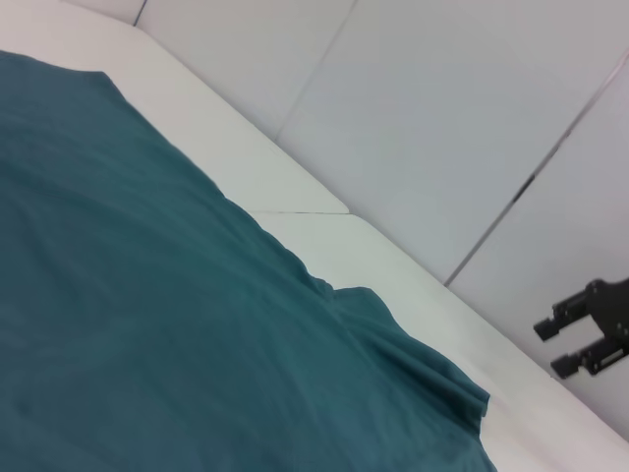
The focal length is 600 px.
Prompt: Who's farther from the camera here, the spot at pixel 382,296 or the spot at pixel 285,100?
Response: the spot at pixel 285,100

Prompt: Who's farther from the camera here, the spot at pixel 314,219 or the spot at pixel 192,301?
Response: the spot at pixel 314,219

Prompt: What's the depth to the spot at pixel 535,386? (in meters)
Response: It's roughly 0.75 metres from the lens.

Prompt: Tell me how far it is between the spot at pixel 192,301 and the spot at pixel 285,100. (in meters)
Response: It comes to 0.62 metres.

